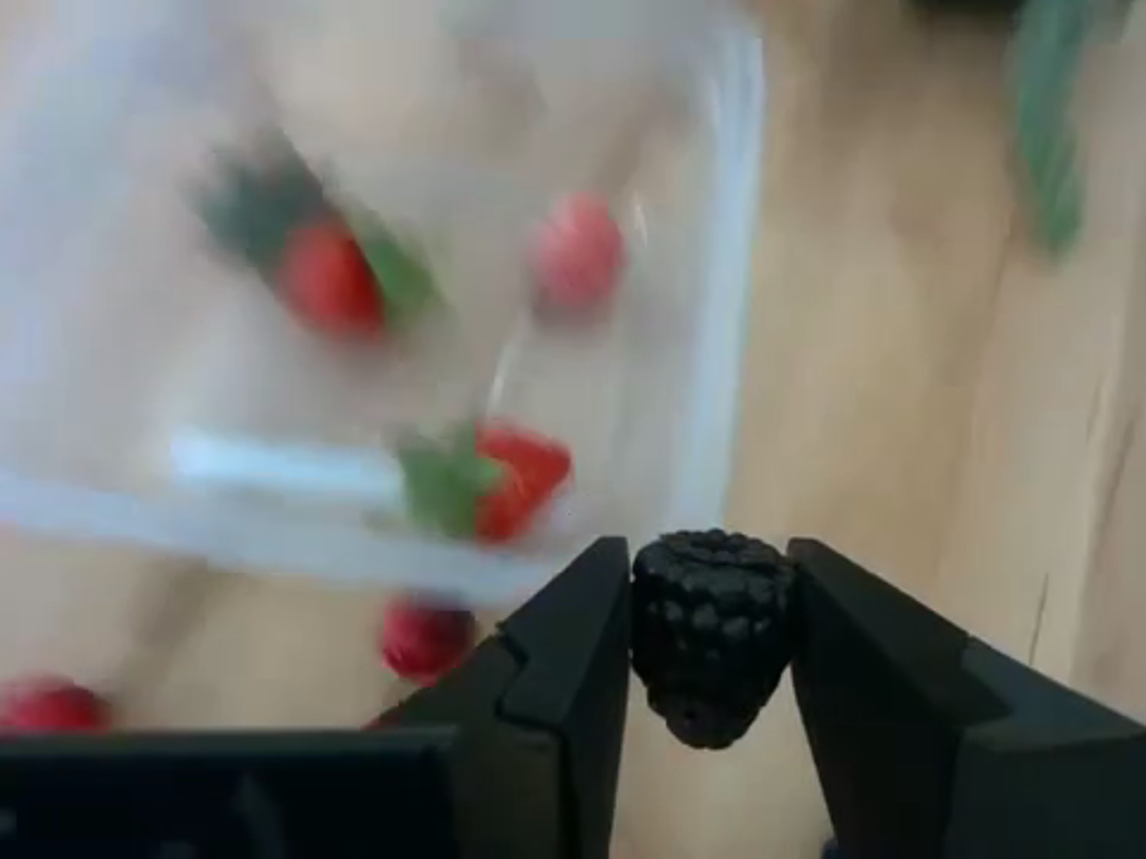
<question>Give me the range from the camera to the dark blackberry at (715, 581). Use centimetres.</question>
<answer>10.0 centimetres</answer>
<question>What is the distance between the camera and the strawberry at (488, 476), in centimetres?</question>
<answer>22.4 centimetres</answer>
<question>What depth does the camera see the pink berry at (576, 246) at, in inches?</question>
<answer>10.4 inches</answer>
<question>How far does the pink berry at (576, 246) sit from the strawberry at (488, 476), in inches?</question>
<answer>3.5 inches</answer>
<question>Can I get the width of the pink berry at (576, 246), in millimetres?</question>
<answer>32 millimetres</answer>
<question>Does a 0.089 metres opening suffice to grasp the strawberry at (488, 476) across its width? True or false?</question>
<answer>true</answer>
